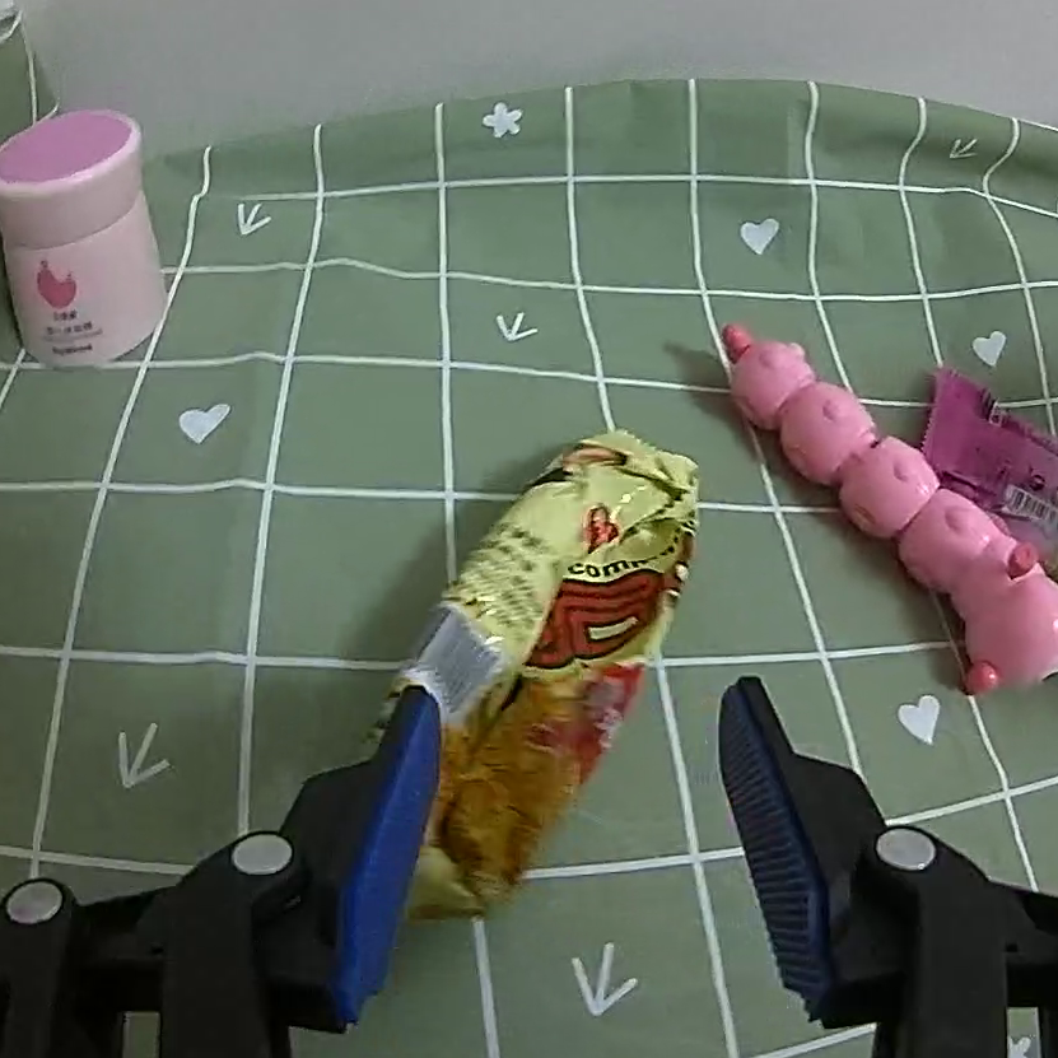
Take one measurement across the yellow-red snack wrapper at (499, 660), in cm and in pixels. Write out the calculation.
True size ≈ 4.6 cm
Edge pixels: (436, 624), (618, 728)
Size in pixels = √((618 − 436)² + (728 − 624)²) = 210 px
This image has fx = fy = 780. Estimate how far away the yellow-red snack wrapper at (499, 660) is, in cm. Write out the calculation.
Distance = focal length × true size ÷ size in pixels = 780 × 4.6 ÷ 210 = 17.1 cm
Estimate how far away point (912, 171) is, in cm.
29.1
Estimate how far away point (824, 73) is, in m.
0.281
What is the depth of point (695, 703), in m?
0.189
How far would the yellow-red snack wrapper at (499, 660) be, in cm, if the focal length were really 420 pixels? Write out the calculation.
Distance = focal length × true size ÷ size in pixels = 420 × 4.6 ÷ 210 = 9.2 cm
